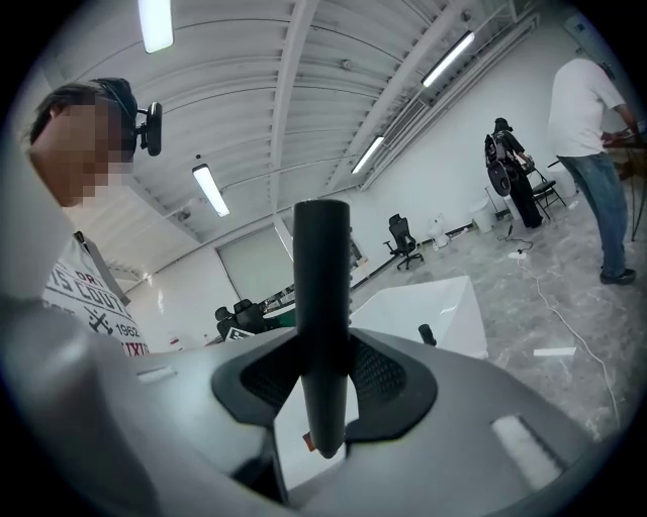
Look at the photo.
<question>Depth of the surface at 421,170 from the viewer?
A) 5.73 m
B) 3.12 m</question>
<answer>B)</answer>
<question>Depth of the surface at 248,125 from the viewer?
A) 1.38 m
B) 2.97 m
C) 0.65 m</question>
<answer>A)</answer>
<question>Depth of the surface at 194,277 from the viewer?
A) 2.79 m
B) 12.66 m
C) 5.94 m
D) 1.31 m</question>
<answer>A)</answer>
